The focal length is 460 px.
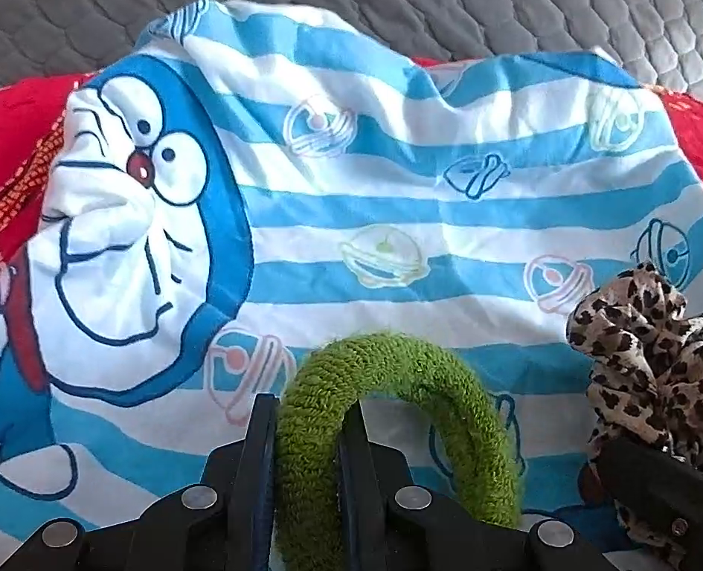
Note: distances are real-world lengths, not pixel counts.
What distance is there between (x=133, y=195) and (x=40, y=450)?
0.302 feet

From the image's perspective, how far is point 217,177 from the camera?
0.671 feet

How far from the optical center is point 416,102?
20.0 centimetres

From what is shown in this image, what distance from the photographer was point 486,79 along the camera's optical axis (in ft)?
0.638

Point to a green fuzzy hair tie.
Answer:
(437, 375)

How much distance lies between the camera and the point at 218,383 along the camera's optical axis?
0.148 m

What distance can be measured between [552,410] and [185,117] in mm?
192

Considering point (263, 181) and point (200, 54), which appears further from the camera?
point (263, 181)

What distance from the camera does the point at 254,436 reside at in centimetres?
9.6

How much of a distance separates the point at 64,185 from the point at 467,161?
0.568 feet

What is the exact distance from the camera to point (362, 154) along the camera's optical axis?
21.4 centimetres

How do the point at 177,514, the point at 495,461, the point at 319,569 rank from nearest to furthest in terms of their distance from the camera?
the point at 177,514 → the point at 319,569 → the point at 495,461

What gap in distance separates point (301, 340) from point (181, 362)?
4.5cm

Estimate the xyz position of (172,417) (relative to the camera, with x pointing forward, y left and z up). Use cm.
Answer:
(14.2, 6.0, -4.5)

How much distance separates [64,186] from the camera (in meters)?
0.136

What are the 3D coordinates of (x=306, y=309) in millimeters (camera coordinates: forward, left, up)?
(176, 17, -9)

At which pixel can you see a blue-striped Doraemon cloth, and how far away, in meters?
(393, 195), 0.220 meters

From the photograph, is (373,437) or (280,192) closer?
(373,437)

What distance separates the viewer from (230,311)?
0.565 ft
